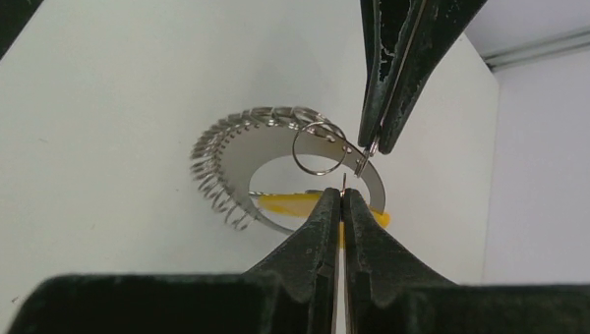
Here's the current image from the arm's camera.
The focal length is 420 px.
Which is the more distant of point (172, 60) and point (505, 114)? Use a full sentence.

Of the two, point (172, 60) and point (505, 114), the farther is point (505, 114).

please estimate depth for point (133, 74)
Use a full sentence.

Relative to the camera, point (133, 74) sits at a depth of 326 mm.

Report the depth value at point (411, 278). Use a full sentence.

The distance from the camera to point (411, 278) is 76 mm.

Give an estimate of the distance between point (150, 0) and point (411, 278). Tell me briefly.

Straight-line distance, point (150, 0) to point (411, 278): 332 mm.

Please tell me the depth of point (522, 273) as seen from the camera. Use a full sentence.

Relative to the camera, point (522, 273) sits at a depth of 648 mm.

